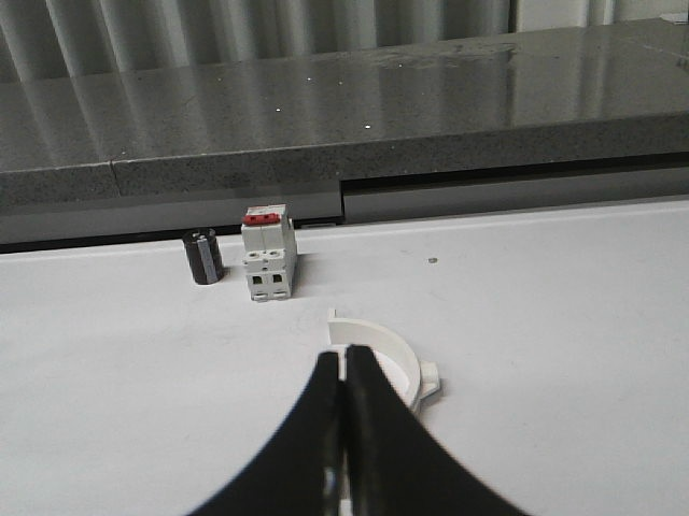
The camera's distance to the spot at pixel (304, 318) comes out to 44 centimetres.
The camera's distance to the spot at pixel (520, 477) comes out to 29 centimetres.
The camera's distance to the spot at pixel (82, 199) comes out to 57 centimetres.
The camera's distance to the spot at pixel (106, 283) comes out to 52 centimetres.
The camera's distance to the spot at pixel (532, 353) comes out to 37 centimetres.
